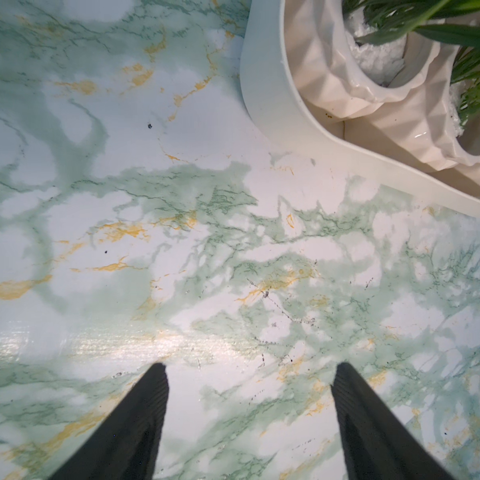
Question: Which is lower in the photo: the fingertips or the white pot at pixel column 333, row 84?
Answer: The fingertips are lower in the photo.

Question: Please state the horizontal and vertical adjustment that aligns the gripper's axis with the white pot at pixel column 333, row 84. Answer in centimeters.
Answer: Shift 4.8 cm right and 8.6 cm up.

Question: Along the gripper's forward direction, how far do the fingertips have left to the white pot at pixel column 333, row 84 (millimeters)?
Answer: It's 102 mm.

